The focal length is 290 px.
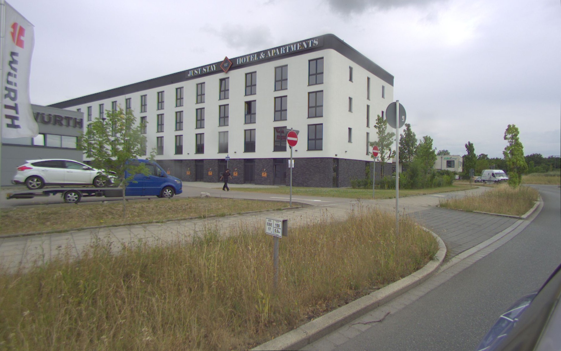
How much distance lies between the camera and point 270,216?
865 centimetres

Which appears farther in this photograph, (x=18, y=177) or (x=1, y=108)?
(x=18, y=177)

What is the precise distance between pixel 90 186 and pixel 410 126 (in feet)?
96.1

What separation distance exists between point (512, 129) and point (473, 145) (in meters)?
30.0

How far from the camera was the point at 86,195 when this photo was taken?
15.4 meters

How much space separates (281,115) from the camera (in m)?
31.3

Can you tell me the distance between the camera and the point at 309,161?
95.6 ft

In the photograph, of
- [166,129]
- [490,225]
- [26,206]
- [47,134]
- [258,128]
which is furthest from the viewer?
[166,129]

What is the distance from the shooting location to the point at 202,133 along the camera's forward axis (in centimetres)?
3790

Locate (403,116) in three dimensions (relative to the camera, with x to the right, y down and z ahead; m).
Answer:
(2.94, -1.25, 6.75)

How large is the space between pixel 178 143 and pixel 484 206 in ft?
121

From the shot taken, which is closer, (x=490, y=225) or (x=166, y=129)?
(x=490, y=225)

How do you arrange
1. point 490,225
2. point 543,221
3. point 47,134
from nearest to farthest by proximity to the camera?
1. point 490,225
2. point 543,221
3. point 47,134

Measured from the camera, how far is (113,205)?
1408 cm

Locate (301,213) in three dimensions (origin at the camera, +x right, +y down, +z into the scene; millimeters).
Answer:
(805, 1275, 9311)

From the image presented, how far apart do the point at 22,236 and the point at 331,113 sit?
25657 millimetres

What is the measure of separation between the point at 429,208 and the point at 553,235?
4675 millimetres

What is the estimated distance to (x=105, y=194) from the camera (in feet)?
49.4

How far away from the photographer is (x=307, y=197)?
1562 cm

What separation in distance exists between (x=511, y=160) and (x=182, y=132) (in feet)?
119

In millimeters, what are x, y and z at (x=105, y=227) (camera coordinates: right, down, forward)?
(-3919, 1217, 6650)

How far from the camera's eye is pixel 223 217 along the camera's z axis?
8.28 meters

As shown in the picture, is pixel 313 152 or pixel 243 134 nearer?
pixel 313 152
